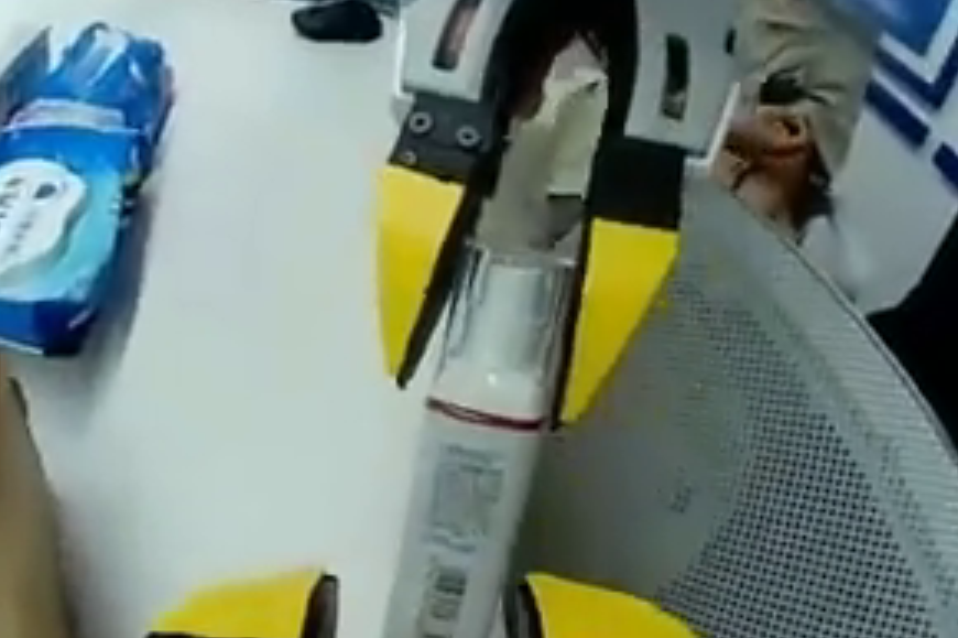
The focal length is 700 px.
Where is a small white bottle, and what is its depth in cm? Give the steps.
Location: (487, 401)
Edge pixels: (421, 451), (531, 473)
Size in pixels = sqrt((531 - 421)**2 + (473 - 451)**2) = 112 px
Physical size ~ 2.7 cm
Distance = focal length * physical size / size in pixels = 700 * 2.7 / 112 = 16.9 cm
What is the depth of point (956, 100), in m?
1.02
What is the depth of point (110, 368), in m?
0.31
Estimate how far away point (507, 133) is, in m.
0.17
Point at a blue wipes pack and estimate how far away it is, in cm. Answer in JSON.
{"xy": [18, 252], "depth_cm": 29.8}
